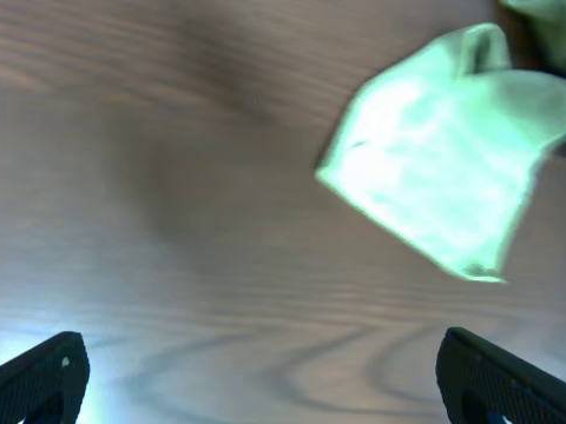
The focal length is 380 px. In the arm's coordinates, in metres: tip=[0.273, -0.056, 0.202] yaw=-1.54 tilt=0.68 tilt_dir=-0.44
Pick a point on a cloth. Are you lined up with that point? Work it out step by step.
Cloth: at (455, 123)
Where the gripper would land, going straight down: (156, 291)
Gap right in the picture: about 0.301 m
Gap up in the picture: about 0.175 m
Picture right, in the arm's axes = (cos(yaw), sin(yaw)) = (cos(-1.54), sin(-1.54)) = (0.031, -1.000)
Picture up, in the arm's axes = (-sin(yaw), cos(yaw)) = (1.000, 0.031)
Move = gap right * picture right + gap up * picture up = 0.301 * (0.031, -1.000) + 0.175 * (1.000, 0.031) = (0.184, -0.296) m
Goal = tip + move = (0.273, -0.056) + (0.184, -0.296) = (0.457, -0.352) m
Distance to move = sqrt(0.184^2 + (-0.296)^2) = 0.349 m
Lined up (within 0.02 m)? 0.349 >= 0.02, so no
